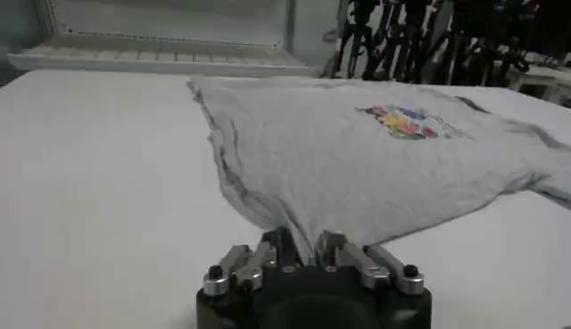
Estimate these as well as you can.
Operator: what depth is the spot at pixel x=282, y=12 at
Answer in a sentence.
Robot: Relative to the camera, the spot at pixel x=282, y=12 sits at a depth of 1.253 m.
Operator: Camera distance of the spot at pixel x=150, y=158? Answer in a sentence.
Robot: In this image, the depth of the spot at pixel x=150, y=158 is roughly 0.285 m.
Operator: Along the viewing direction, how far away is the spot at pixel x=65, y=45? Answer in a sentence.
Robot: Looking through the camera, the spot at pixel x=65, y=45 is about 0.857 m away.
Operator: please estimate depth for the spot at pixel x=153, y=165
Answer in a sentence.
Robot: The range from the camera to the spot at pixel x=153, y=165 is 0.276 m.
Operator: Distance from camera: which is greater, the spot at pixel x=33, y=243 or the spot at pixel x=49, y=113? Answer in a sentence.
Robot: Between the spot at pixel x=33, y=243 and the spot at pixel x=49, y=113, the one lying at greater depth is the spot at pixel x=49, y=113.
